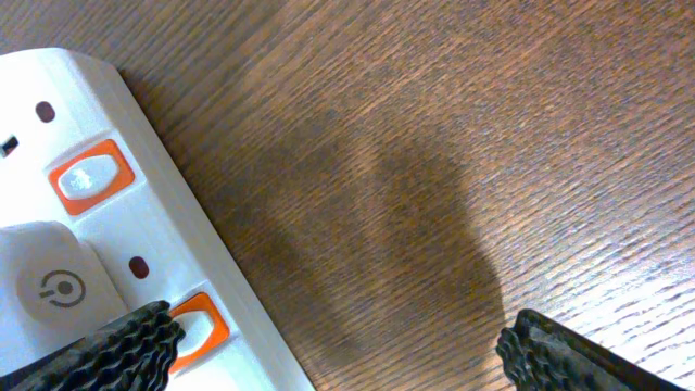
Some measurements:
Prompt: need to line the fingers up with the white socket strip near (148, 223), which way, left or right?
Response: left

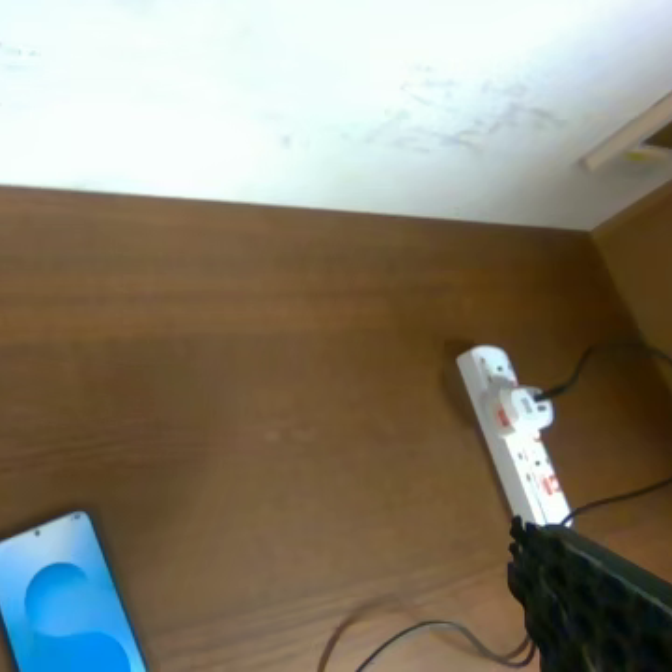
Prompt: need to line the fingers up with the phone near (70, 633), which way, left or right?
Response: left

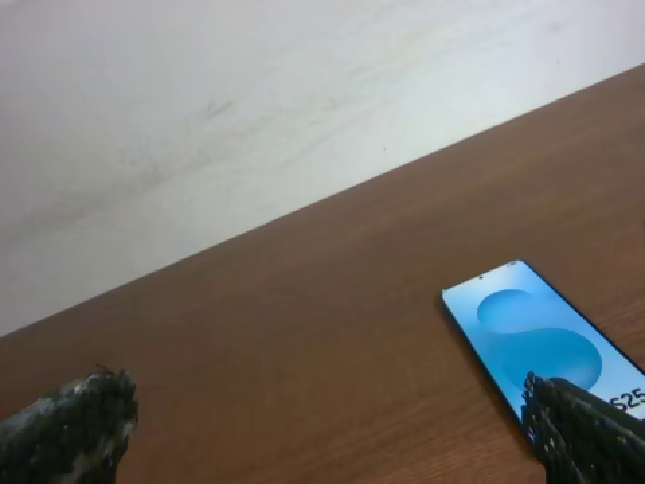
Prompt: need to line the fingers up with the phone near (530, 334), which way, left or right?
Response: right

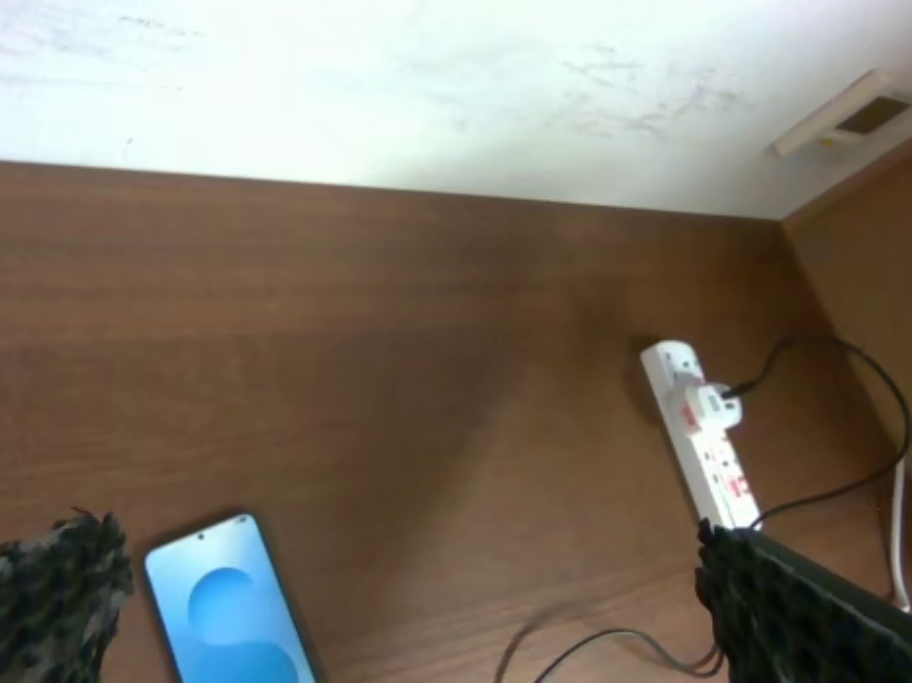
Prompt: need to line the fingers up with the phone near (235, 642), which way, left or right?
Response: left

